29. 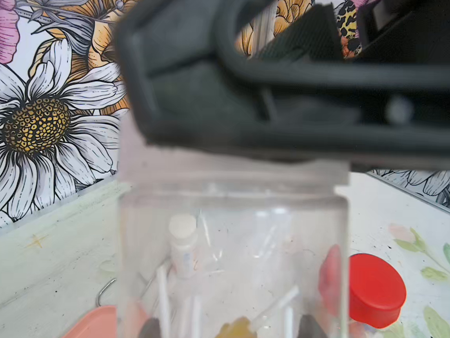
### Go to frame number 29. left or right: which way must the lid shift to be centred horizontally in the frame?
Left

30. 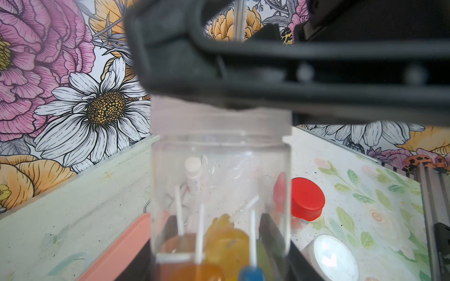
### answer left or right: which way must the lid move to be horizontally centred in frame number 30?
Left

